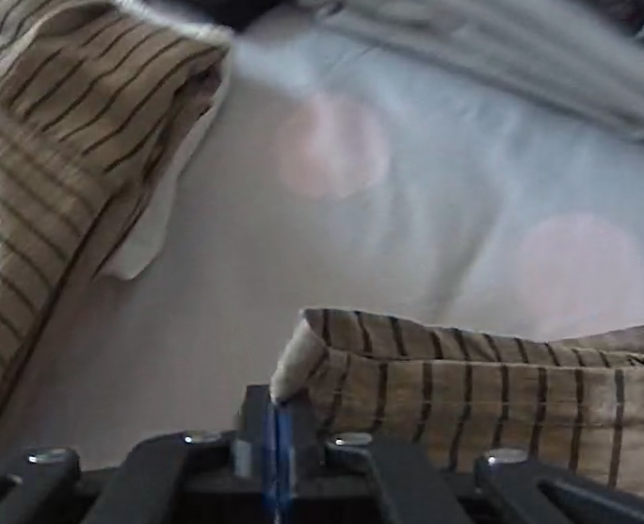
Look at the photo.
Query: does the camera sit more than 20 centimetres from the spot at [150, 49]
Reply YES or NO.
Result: YES
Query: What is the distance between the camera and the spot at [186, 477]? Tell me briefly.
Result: In camera coordinates, the spot at [186, 477] has a depth of 9.0 centimetres.
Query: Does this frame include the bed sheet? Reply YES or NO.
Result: YES
